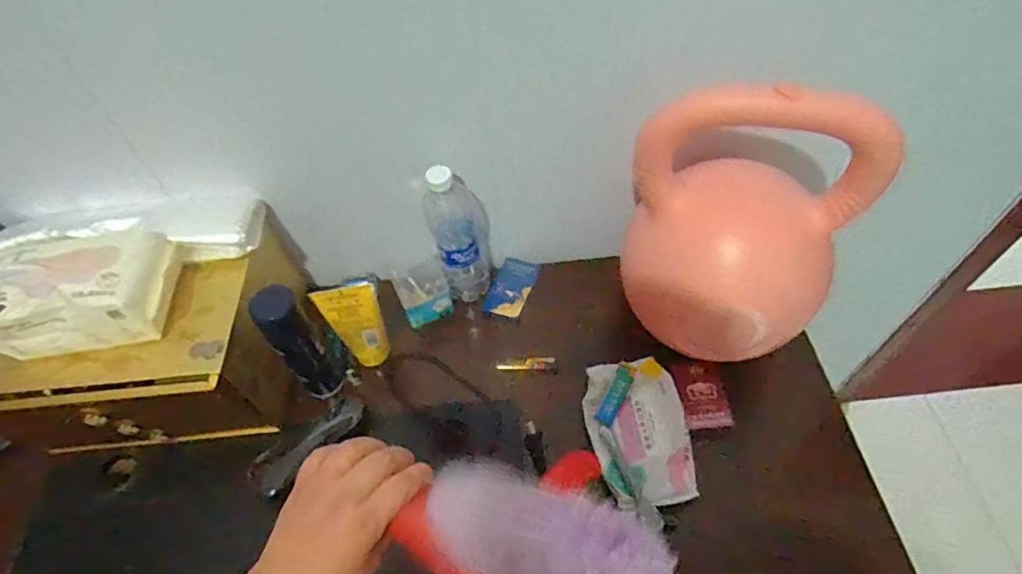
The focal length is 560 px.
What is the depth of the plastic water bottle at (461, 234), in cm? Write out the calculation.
Endpoints: (433, 165), (481, 299)
True span ≈ 18.7 cm
Span in the image = √((481 − 433)² + (299 − 165)²) = 142 px
Distance = focal length × true span / span in the image = 560 × 18.7 / 142 = 73.7 cm
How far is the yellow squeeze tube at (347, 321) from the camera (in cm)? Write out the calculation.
Endpoints: (345, 284), (365, 367)
True span ≈ 10.9 cm
Span in the image = √((365 − 345)² + (367 − 284)²) = 85 px
Distance = focal length × true span / span in the image = 560 × 10.9 / 85 = 71.8 cm
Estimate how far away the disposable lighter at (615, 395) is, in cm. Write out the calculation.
Endpoints: (630, 364), (601, 425)
True span ≈ 8.3 cm
Span in the image = √((630 − 601)² + (425 − 364)²) = 68 px
Distance = focal length × true span / span in the image = 560 × 8.3 / 68 = 68.4 cm
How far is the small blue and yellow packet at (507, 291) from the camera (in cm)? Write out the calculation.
Endpoints: (523, 261), (497, 315)
True span ≈ 8.7 cm
Span in the image = √((523 − 497)² + (315 − 261)²) = 60 px
Distance = focal length × true span / span in the image = 560 × 8.7 / 60 = 81.2 cm
